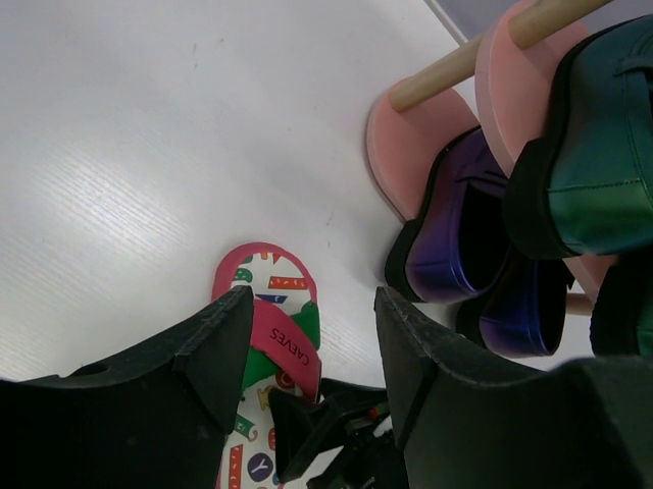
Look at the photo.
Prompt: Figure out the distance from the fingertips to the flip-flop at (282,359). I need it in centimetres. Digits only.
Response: 19.6

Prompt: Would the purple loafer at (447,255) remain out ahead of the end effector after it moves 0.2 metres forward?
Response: No.

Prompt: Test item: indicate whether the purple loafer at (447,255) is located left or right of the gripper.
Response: right

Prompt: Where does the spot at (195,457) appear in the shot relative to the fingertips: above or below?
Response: Below.

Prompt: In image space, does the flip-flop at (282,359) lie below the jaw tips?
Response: Yes.

